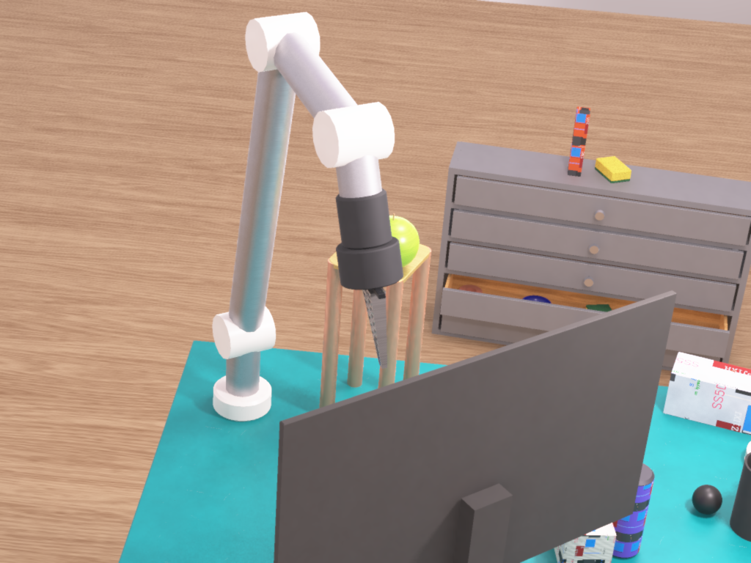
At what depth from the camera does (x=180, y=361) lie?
12.924 feet

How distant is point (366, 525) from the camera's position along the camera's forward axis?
5.231ft

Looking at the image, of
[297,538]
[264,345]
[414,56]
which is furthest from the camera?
[414,56]

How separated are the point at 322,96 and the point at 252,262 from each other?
397 millimetres

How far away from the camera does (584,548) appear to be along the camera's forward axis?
1.967 metres

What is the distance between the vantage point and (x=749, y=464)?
2076 millimetres

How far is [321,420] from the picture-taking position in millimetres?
1477

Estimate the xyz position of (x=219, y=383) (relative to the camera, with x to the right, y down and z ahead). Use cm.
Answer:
(-24.0, 15.6, 225.9)

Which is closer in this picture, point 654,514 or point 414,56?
point 654,514

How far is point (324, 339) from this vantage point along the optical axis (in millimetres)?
2190

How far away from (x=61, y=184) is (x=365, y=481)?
341.2 centimetres

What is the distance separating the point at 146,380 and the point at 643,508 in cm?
210.9

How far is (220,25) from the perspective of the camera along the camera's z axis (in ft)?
20.005

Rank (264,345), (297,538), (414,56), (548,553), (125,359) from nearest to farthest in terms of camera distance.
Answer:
(297,538) → (548,553) → (264,345) → (125,359) → (414,56)

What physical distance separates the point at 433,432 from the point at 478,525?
0.490 feet

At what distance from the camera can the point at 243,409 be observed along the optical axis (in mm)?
2221

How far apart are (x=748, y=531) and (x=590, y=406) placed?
477 mm

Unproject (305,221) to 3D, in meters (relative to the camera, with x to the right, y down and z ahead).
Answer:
(-0.223, -0.190, 4.668)

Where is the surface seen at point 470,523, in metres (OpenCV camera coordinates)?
(0.108, 0.275, 1.664)

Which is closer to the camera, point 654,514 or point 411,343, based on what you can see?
point 654,514

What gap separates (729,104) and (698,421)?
364.4 centimetres

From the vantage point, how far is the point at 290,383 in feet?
7.656

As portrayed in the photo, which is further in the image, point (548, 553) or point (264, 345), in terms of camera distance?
point (264, 345)
